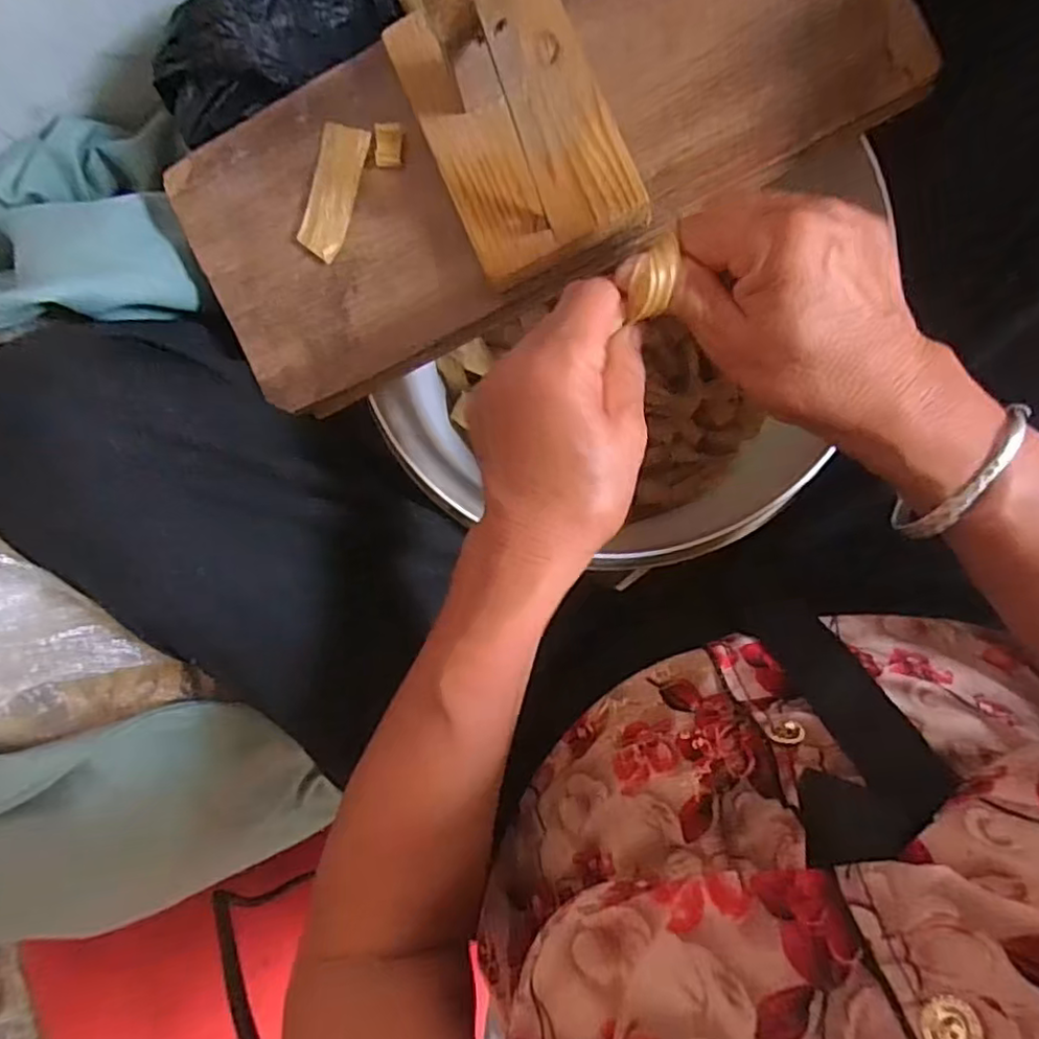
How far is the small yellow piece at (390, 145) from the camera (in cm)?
37.3
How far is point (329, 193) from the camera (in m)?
0.376
